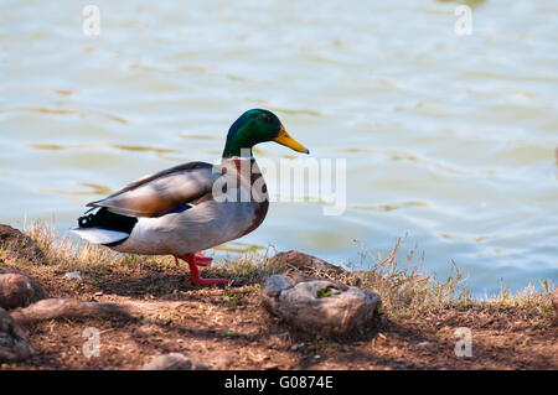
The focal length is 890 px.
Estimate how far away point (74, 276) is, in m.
5.055
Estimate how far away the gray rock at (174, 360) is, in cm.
370.9
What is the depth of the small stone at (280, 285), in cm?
431.2
